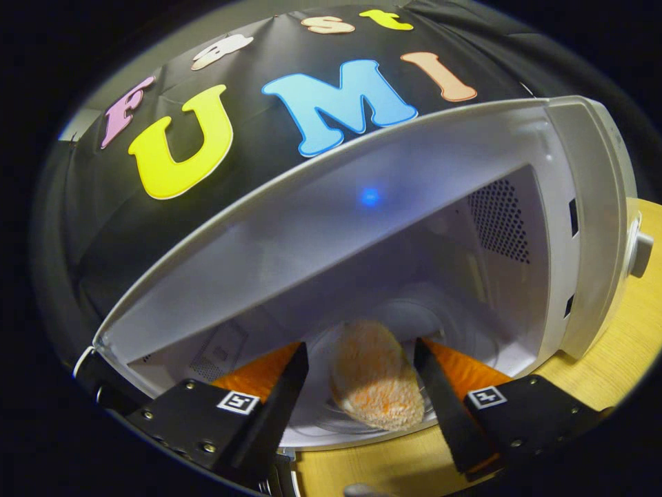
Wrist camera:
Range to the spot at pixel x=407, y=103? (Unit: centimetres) about 43.5 cm
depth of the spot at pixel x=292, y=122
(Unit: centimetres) about 43.0 cm
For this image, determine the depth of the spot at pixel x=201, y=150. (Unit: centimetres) about 41.3 cm
